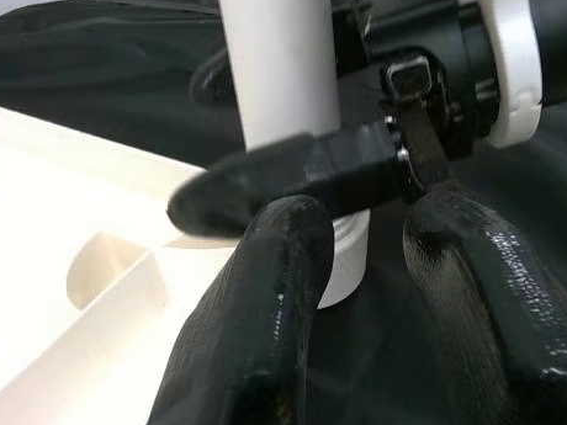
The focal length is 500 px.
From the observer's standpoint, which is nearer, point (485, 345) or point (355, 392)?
point (485, 345)

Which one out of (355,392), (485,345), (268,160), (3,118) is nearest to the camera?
(485,345)

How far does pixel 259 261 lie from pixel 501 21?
10.6 centimetres

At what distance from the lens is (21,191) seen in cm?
28.4

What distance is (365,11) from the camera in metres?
0.15

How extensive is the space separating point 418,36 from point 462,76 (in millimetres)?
18

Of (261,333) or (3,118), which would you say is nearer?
(261,333)

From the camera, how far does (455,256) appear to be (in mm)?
71

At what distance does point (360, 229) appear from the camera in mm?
207

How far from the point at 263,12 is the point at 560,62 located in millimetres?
93

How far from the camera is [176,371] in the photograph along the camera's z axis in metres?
0.07

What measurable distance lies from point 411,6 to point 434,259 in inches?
3.80

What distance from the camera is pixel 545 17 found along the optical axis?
0.454ft

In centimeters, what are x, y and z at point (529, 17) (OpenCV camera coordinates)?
(6.9, -5.5, 13.3)

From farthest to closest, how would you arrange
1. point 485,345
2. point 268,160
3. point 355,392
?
point 355,392
point 268,160
point 485,345

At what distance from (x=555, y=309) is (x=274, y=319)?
0.04 metres

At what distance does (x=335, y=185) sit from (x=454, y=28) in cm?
5.8

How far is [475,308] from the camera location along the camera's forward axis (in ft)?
0.21

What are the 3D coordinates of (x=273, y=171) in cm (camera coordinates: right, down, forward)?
(-0.3, -1.2, 14.2)

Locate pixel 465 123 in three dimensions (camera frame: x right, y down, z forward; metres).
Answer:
(0.056, -0.027, 0.149)

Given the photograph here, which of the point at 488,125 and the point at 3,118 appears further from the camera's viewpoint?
the point at 3,118

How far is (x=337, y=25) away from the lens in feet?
0.58

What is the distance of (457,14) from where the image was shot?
14.1 cm
